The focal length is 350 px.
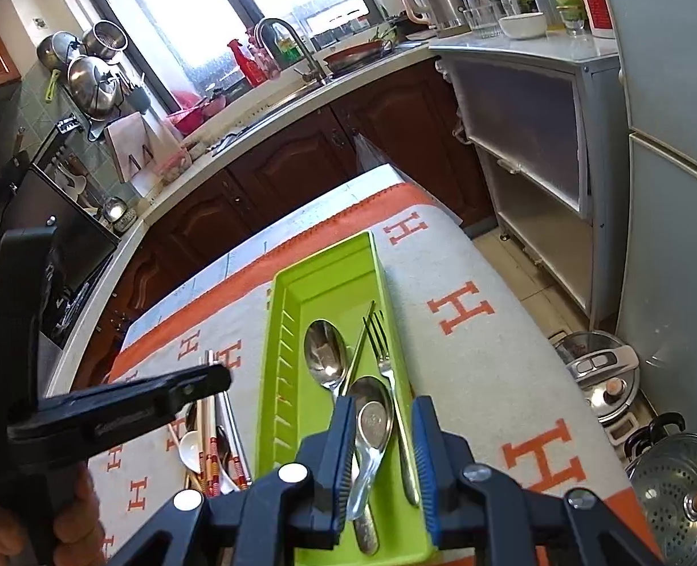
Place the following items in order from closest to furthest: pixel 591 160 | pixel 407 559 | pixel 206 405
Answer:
1. pixel 407 559
2. pixel 206 405
3. pixel 591 160

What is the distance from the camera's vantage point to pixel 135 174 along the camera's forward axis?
1.13 m

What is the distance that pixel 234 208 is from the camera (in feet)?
3.53

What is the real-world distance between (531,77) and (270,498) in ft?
2.36

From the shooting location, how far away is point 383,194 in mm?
486

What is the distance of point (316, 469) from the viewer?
8.0 centimetres

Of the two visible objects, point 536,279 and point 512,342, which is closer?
point 512,342

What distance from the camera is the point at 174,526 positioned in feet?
0.17

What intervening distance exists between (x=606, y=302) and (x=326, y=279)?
70.3 centimetres

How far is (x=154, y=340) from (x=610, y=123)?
86.0 cm

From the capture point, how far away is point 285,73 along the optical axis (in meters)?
1.29

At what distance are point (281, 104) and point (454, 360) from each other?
1.31m

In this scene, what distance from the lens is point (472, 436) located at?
20.4 centimetres

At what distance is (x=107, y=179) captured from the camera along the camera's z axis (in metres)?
1.05

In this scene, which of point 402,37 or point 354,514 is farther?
point 402,37

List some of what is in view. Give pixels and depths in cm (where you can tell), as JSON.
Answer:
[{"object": "spoons", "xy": [373, 419], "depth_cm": 23.7}, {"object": "steamer pot", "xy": [684, 499]}, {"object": "pressure cooker", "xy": [604, 373], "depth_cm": 58.2}, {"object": "metal cabinet", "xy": [530, 117], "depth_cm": 60.1}]

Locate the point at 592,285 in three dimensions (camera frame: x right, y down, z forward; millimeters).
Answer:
(556, -7, 658)

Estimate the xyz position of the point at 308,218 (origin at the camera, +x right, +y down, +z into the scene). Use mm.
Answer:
(-67, -106, 562)
